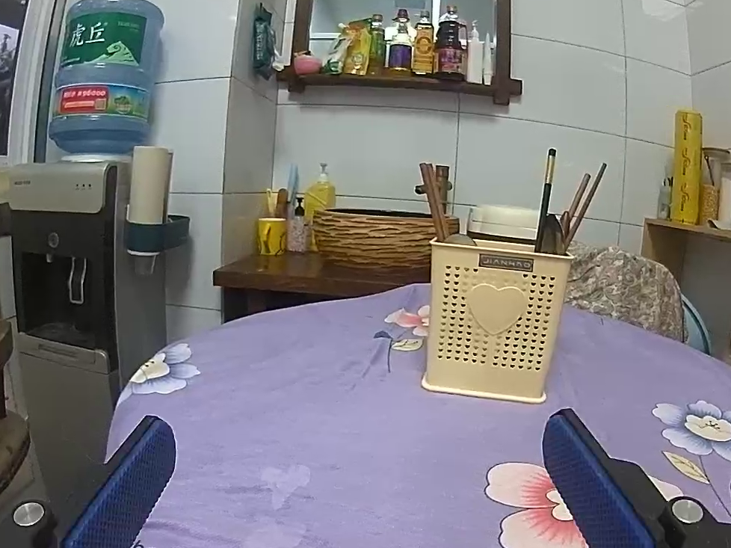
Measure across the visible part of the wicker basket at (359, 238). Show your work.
Physical size ≈ 13.0 cm
Opposite edges: (371, 266), (374, 210)
Size in the image = √((374 − 371)² + (266 − 210)²) = 56 px
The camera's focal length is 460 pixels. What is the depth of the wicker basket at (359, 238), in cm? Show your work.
Distance from the camera = focal length × physical size ÷ size in the image = 460 × 13.0 ÷ 56 = 106.8 cm
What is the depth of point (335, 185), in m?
1.463
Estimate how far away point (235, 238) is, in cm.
120.7
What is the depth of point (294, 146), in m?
1.450
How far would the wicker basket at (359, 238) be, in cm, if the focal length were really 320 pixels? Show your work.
Distance from the camera = focal length × physical size ÷ size in the image = 320 × 13.0 ÷ 56 = 74.3 cm
